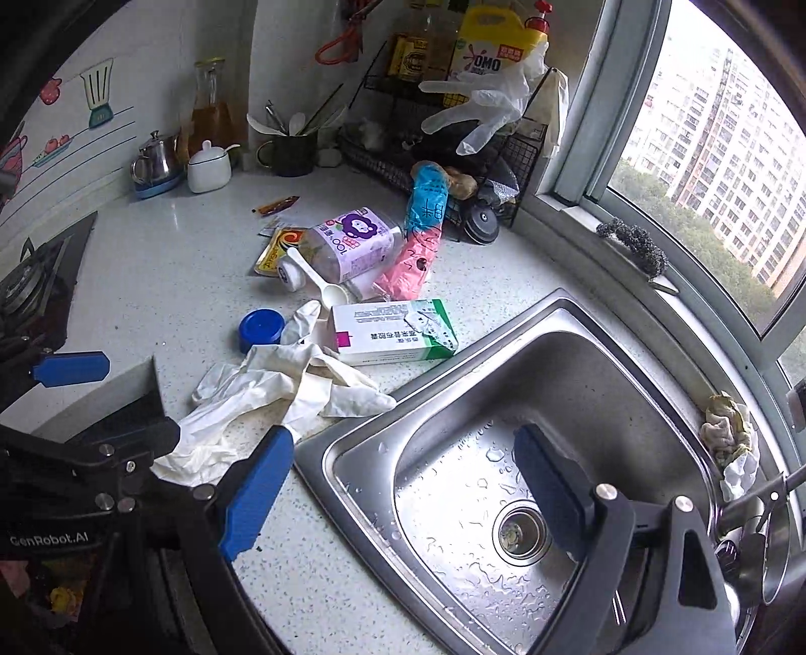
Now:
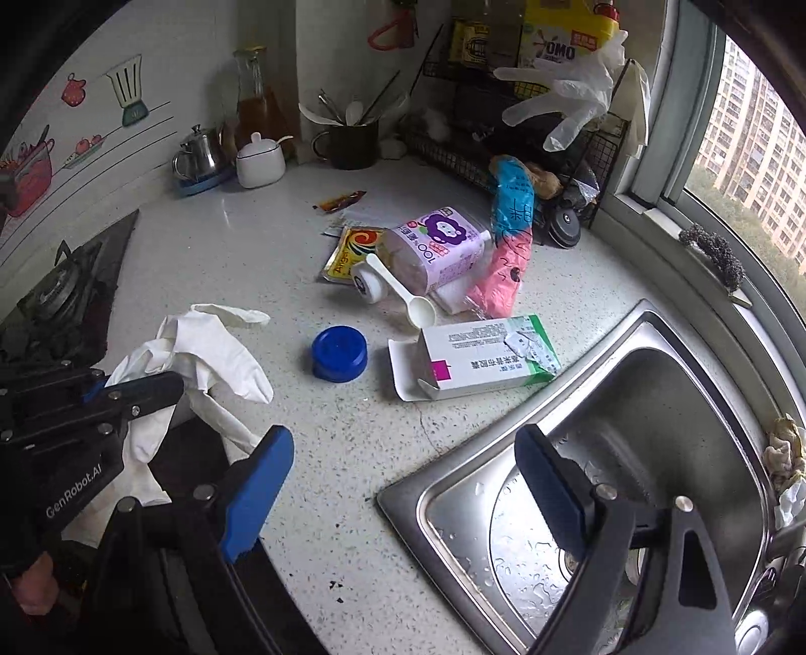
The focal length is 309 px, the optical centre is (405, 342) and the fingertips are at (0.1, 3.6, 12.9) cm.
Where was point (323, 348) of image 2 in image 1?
[248, 327]
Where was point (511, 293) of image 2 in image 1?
[417, 280]
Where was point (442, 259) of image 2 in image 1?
[353, 251]
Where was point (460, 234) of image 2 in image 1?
[372, 229]
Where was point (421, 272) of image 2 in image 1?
[336, 263]
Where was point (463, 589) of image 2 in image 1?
[371, 542]
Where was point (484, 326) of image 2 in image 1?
[387, 306]
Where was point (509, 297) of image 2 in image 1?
[415, 284]
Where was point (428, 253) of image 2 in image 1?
[341, 246]
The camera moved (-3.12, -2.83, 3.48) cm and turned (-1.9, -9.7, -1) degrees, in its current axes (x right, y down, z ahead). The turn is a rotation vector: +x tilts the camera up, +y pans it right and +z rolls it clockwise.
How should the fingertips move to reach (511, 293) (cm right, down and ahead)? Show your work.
Same point in image 1: (417, 280)
Lens distortion: too large to triangulate
Depth by eye ≈ 26.8 cm
Right of the camera ≈ 9.6 cm
Down from the camera ≈ -4.5 cm
From the fingertips = (right, down, depth) - fingertips = (9.6, -4.5, 26.8) - (0.1, 3.6, 12.9) = (9.5, -8.1, 13.9) cm
Between the fingers? no
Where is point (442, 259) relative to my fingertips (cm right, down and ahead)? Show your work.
Same point in image 1: (353, 251)
Lens distortion: too large to triangulate
Depth by eye ≈ 25.3 cm
Right of the camera ≈ 3.1 cm
Down from the camera ≈ -7.0 cm
From the fingertips = (right, down, depth) - fingertips = (3.1, -7.0, 25.3) - (0.1, 3.6, 12.9) = (3.0, -10.6, 12.4) cm
Between the fingers? no
